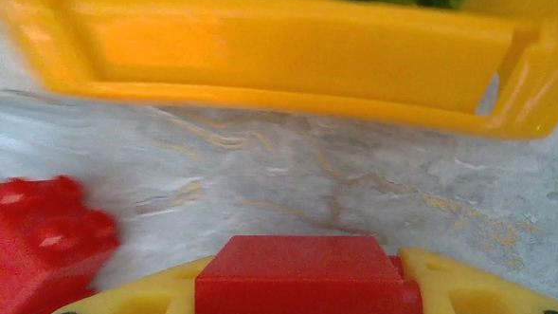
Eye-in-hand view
(1) depth of the red lego at (x=303, y=292)
Use cm.
Solution: 6.6
